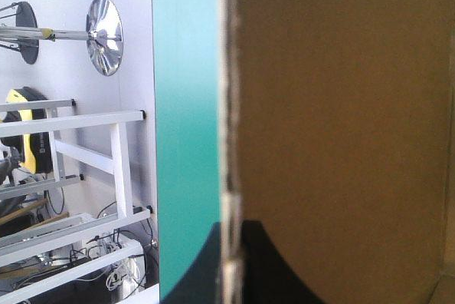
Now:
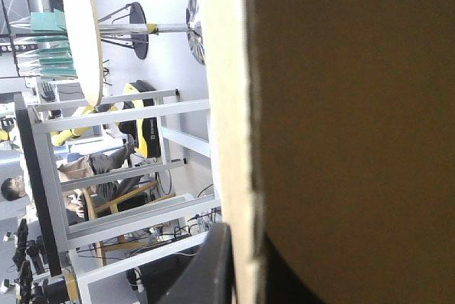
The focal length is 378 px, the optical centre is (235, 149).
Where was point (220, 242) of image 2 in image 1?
on the gripper
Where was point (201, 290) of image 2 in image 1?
on the gripper
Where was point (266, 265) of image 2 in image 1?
on the gripper
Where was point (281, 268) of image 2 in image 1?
on the gripper
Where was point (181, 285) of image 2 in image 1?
on the gripper
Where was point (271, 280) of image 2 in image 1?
on the gripper
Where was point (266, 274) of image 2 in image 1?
on the gripper
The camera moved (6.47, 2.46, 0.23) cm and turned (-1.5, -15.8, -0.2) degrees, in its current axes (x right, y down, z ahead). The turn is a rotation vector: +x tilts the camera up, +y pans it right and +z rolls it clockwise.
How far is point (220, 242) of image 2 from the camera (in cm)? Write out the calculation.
Match in image 1: it moves with the camera, so can't triangulate
Depth ≈ 10.0 cm
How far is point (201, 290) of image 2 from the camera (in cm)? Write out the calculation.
Match in image 1: it moves with the camera, so can't triangulate
Depth ≈ 7.9 cm
